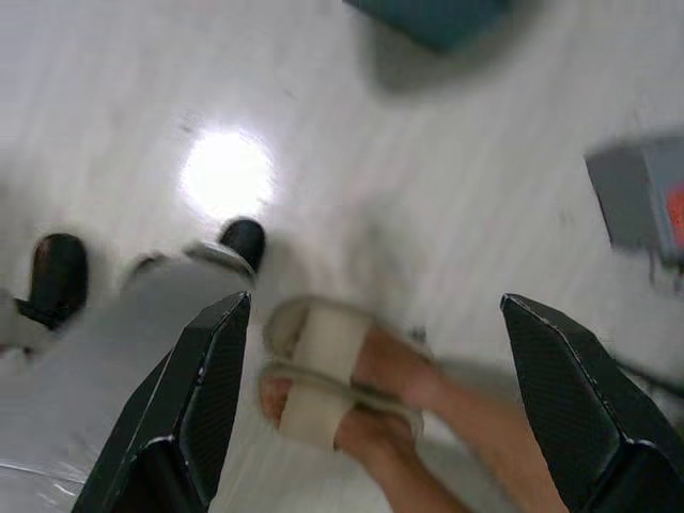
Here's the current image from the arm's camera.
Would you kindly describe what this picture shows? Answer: A slightly blurry downward view shows a pale, shiny floor with one person's feet in light sandals, another person in dark shoes and grey clothing, some box-like objects near the edges, and two black gripper fingers in the foreground.
What distance separates the beige slide sandal at 332,374 from the spot at pixel 622,425? [millimeters] Reply in plain English. Answer: roughly 598 mm
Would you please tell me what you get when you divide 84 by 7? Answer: 12
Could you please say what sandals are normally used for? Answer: Wearing on the feet
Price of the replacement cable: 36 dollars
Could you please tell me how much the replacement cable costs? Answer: The replacement cable costs 36 dollars.
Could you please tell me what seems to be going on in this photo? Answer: People standing near a gripper
Camera-wise, the spot at pixel 622,425 or the spot at pixel 395,162, which is closer? Reply in plain English. Answer: The spot at pixel 622,425 is in front.
